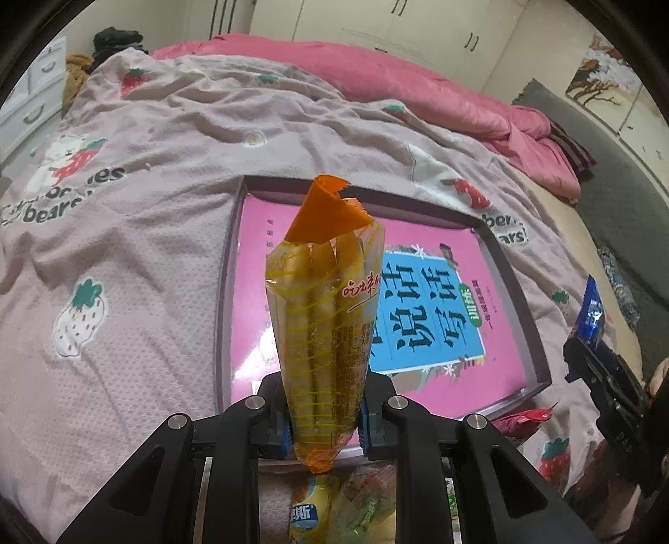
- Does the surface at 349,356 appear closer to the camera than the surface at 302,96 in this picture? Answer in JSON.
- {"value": true}
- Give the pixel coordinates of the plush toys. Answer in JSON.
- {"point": null}
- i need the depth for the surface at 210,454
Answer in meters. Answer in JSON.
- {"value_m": 0.062}
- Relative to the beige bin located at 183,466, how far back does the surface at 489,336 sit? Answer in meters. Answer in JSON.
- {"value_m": null}
